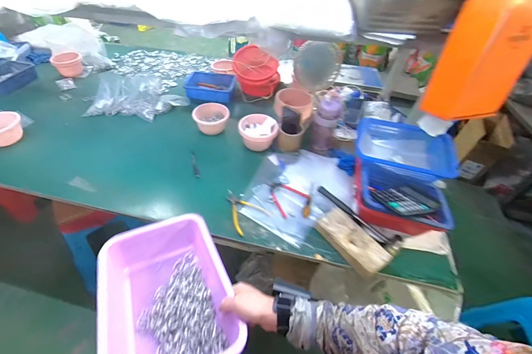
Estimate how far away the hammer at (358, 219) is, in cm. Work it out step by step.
Edges: (317, 190), (400, 244)
Actual size across the line of sight ≈ 31.3 cm
Apparent size = √((400 − 317)² + (244 − 190)²) = 99 px
Focal length ≈ 260 px
Distance = focal length × actual size / apparent size = 260 × 31.3 / 99 = 82.2 cm
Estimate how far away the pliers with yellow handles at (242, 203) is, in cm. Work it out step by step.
Edges: (228, 190), (242, 236)
Actual size across the line of sight ≈ 15.8 cm
Apparent size = √((242 − 228)² + (236 − 190)²) = 48 px
Distance = focal length × actual size / apparent size = 260 × 15.8 / 48 = 85.6 cm
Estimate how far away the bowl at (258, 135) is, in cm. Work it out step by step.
Edges: (238, 130), (278, 130)
Actual size across the line of sight ≈ 16.3 cm
Apparent size = 278 − 238 = 40 px
Distance = focal length × actual size / apparent size = 260 × 16.3 / 40 = 106.0 cm
